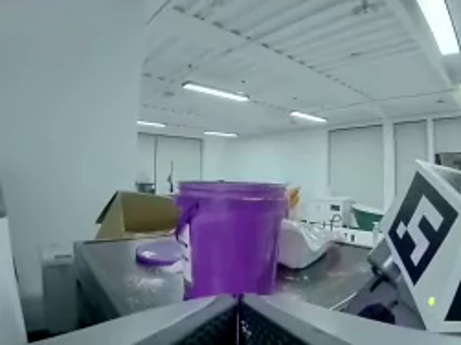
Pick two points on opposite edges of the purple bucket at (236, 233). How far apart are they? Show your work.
Actual span ≈ 11.8 cm
Edge pixels: (190, 239), (278, 239)
Apparent span = 278 - 190 = 88 px
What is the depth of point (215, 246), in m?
0.341
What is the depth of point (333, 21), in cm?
257.2
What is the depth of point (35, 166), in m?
1.335
